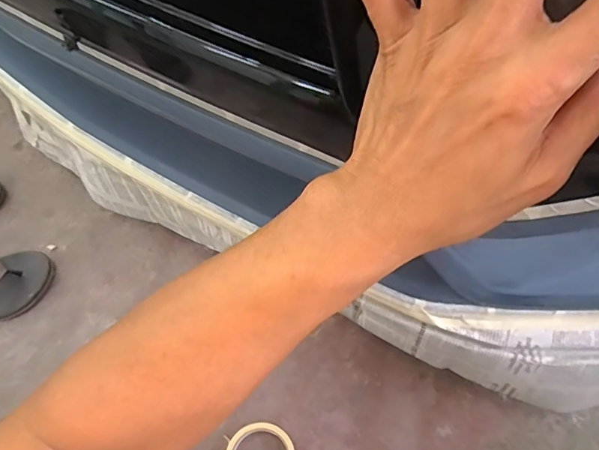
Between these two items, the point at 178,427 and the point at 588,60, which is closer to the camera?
the point at 588,60

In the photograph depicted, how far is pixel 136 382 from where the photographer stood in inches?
8.77

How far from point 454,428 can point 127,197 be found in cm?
57.9

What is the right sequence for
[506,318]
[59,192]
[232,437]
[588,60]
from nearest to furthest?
[588,60] → [506,318] → [232,437] → [59,192]

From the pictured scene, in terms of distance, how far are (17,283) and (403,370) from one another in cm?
61.2

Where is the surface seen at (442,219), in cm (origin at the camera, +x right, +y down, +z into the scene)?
(6.3, -0.1, 20.9)

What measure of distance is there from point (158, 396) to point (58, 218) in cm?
67.1

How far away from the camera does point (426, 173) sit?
20.4cm

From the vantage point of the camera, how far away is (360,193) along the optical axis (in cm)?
22.0

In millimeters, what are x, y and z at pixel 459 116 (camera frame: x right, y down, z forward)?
(62, -41, 191)

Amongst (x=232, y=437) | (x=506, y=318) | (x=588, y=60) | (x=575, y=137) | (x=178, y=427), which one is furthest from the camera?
(x=232, y=437)

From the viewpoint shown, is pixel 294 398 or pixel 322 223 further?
pixel 294 398

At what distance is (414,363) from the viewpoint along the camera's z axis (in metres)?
0.697

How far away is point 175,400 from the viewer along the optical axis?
22.8 cm

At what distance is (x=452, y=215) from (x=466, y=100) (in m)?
0.047

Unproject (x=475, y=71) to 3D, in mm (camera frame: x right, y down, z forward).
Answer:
(66, -56, 185)

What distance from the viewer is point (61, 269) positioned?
767mm

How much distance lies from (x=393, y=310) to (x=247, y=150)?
0.250 m

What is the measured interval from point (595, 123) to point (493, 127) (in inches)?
1.93

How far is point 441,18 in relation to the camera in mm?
193

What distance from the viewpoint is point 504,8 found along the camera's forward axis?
177 millimetres

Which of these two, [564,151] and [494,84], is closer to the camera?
[494,84]

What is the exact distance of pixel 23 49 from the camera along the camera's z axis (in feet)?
2.588
